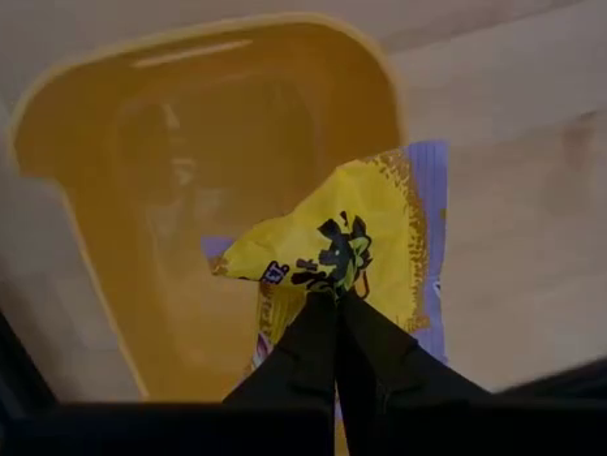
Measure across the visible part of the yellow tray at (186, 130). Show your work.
True size ≈ 14.7 cm
Opposite edges: (88, 261), (393, 91)
Apparent size = √((393 − 88)² + (261 − 91)²) = 349 px
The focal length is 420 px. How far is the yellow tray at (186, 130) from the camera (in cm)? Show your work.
Depth = focal length × true size / apparent size = 420 × 14.7 / 349 = 17.7 cm
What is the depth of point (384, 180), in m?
0.104
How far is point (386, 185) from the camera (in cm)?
10.4
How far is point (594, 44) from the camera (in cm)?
18.1
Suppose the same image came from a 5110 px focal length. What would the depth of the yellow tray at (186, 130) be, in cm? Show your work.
Depth = focal length × true size / apparent size = 5110 × 14.7 / 349 = 215.2 cm
